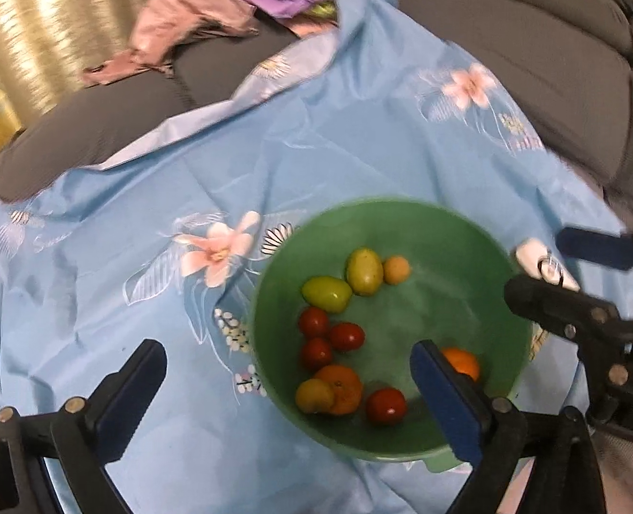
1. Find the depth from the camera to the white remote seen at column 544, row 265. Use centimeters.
About 26.2 cm.
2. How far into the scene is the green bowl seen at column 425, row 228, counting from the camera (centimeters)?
About 25.3 cm.
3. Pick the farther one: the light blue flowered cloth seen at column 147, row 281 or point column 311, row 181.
Point column 311, row 181 is deeper.
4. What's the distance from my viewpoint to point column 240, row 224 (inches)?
Somewhere near 12.3 in.
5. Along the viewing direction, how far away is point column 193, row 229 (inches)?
It's 13.2 in away.
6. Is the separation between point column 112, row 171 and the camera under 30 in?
yes
